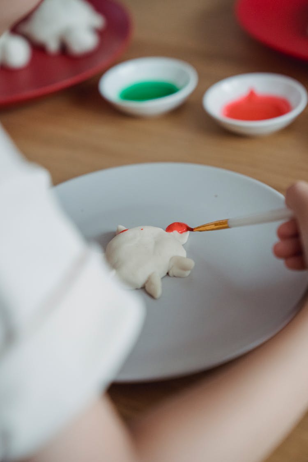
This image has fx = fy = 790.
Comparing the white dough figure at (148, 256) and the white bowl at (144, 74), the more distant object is the white bowl.
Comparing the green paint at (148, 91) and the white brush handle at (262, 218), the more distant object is the green paint.
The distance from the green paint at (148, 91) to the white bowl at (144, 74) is 27 millimetres.
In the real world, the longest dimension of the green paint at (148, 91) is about 58 millimetres.
